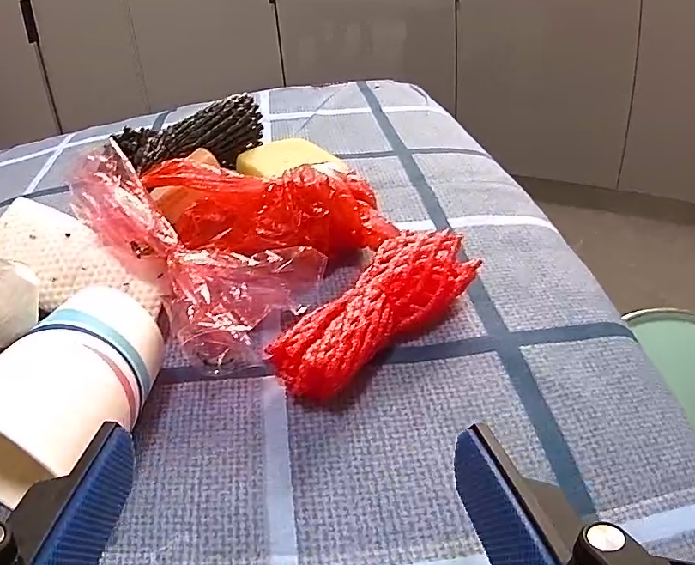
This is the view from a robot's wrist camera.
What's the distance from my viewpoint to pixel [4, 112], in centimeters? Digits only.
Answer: 152.1
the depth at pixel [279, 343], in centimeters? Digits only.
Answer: 21.0
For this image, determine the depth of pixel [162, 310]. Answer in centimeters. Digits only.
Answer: 23.6
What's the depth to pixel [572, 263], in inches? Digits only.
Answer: 11.3
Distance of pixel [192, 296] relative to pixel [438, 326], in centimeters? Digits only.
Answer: 11.4
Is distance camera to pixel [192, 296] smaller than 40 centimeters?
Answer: yes
